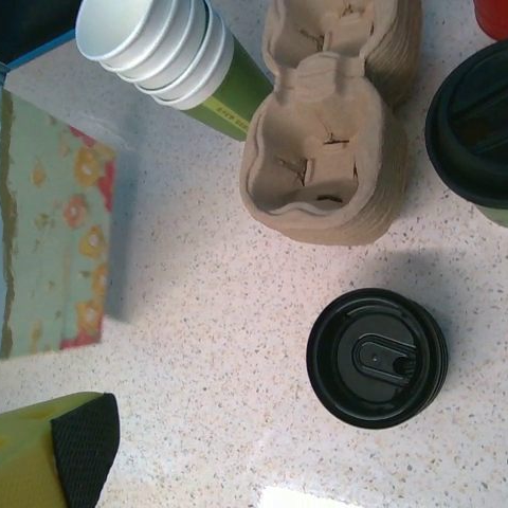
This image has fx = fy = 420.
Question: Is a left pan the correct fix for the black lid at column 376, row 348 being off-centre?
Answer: no

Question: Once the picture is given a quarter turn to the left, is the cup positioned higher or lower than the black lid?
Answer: lower

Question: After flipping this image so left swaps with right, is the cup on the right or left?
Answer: right

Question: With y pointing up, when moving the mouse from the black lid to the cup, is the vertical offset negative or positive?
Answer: positive

